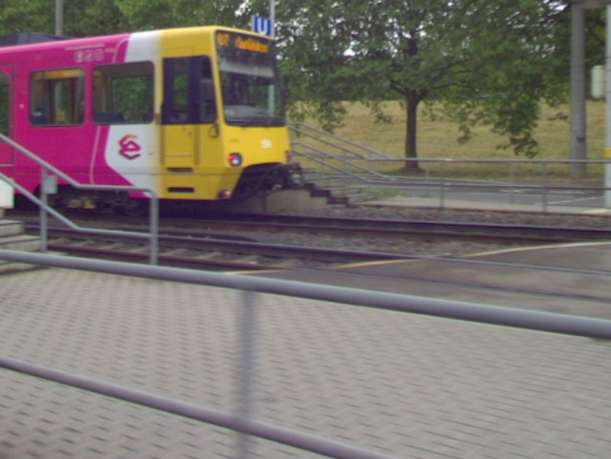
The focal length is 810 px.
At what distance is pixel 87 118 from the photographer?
15.0 metres

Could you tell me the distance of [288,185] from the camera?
14430 mm

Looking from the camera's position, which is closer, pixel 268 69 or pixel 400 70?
pixel 268 69

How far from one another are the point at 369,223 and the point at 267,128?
2.50 meters

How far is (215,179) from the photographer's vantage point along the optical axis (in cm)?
1387

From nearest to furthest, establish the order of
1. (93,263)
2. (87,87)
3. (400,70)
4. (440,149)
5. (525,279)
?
(525,279)
(93,263)
(87,87)
(400,70)
(440,149)

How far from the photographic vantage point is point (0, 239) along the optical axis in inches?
347

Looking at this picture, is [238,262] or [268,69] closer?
[238,262]

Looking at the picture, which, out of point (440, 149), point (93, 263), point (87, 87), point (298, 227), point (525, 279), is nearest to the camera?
point (525, 279)

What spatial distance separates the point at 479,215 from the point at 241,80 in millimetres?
5278

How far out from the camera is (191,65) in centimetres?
1382

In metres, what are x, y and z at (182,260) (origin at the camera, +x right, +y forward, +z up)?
(-1.51, 9.88, -0.37)

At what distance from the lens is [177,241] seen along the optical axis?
38.9 ft

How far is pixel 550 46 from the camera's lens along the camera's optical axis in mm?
31466

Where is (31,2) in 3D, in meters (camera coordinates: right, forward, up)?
(-15.67, 43.76, 12.49)

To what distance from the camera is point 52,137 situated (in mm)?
15371

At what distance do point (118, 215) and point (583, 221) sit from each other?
849 cm

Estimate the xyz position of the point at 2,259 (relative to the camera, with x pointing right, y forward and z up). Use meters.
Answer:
(-3.21, 8.35, -0.32)

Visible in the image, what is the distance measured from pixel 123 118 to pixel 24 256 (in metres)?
7.41

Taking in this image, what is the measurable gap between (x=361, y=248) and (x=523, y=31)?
19.9m

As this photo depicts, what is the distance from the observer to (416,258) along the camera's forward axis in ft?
35.6

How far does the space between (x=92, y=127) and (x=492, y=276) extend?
362 inches

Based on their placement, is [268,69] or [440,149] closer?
[268,69]
